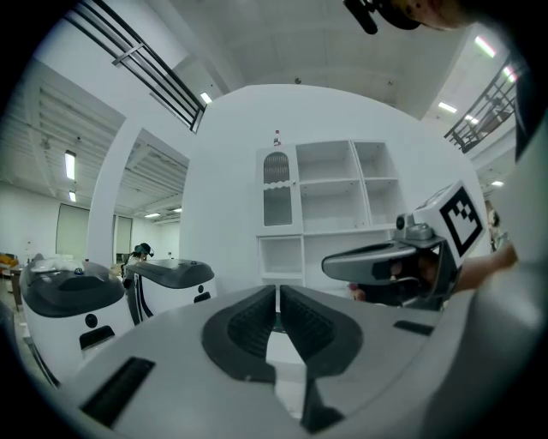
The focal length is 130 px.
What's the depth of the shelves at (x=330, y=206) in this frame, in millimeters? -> Around 968 mm.
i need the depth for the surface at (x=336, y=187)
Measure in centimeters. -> Around 85 cm.
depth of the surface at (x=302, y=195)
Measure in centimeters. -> Around 99 cm.
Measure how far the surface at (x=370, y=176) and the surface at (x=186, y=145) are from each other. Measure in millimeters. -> Around 2251 mm.
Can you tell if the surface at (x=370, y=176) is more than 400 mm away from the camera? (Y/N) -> Y.
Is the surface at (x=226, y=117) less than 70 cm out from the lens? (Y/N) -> N.
